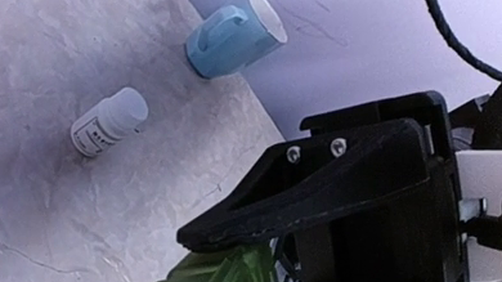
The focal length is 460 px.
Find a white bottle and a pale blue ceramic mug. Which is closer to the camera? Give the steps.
White bottle: at (117, 116), depth ≈ 32.9 cm
Pale blue ceramic mug: at (243, 31), depth ≈ 50.5 cm
Comparison: 32.9 < 50.5
Closer: white bottle
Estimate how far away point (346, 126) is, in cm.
16.5
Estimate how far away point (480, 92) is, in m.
0.63
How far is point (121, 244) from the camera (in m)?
0.35
